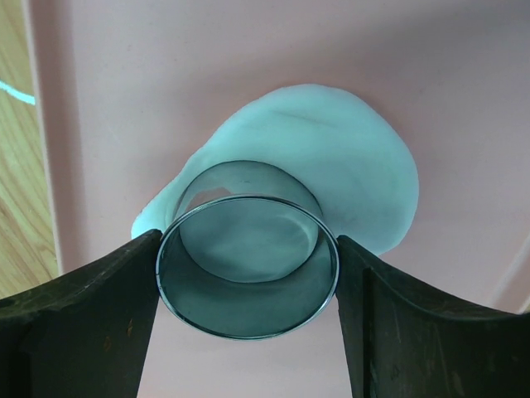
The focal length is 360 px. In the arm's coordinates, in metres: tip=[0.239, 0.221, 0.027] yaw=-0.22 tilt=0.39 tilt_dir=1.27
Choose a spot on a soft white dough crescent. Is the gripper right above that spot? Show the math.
Soft white dough crescent: pixel (308, 128)
Spot straight below the gripper: (248, 228)
Offset right in the image ≈ 0.024 m
Offset up in the image ≈ 0.044 m
Image right, in the arm's axes = (cos(yaw), sin(yaw)) = (cos(-0.22), sin(-0.22)) = (0.976, -0.218)
Image up, in the arm's axes = (-sin(yaw), cos(yaw)) = (0.218, 0.976)
Move = offset right × image right + offset up × image up = 0.024 × (0.976, -0.218) + 0.044 × (0.218, 0.976) = (0.033, 0.038) m
Goal = tip + move = (0.239, 0.221) + (0.033, 0.038) = (0.272, 0.259) m
Distance to move = √(0.033² + 0.038²) = 0.050 m
Lined up (within 0.02 m)? 0.050 ≥ 0.02, so no
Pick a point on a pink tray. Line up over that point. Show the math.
Pink tray: pixel (486, 75)
Spot straight below the gripper: (248, 228)
Offset right in the image ≈ 0.090 m
Offset up in the image ≈ 0.063 m
Image right, in the arm's axes = (cos(yaw), sin(yaw)) = (cos(-0.22), sin(-0.22)) = (0.976, -0.218)
Image up, in the arm's axes = (-sin(yaw), cos(yaw)) = (0.218, 0.976)
Move = offset right × image right + offset up × image up = 0.090 × (0.976, -0.218) + 0.063 × (0.218, 0.976) = (0.102, 0.042) m
Goal = tip + move = (0.239, 0.221) + (0.102, 0.042) = (0.341, 0.263) m
Distance to move = √(0.102² + 0.042²) = 0.110 m
Lined up before moving (within 0.02 m)? 0.110 ≥ 0.02, so no
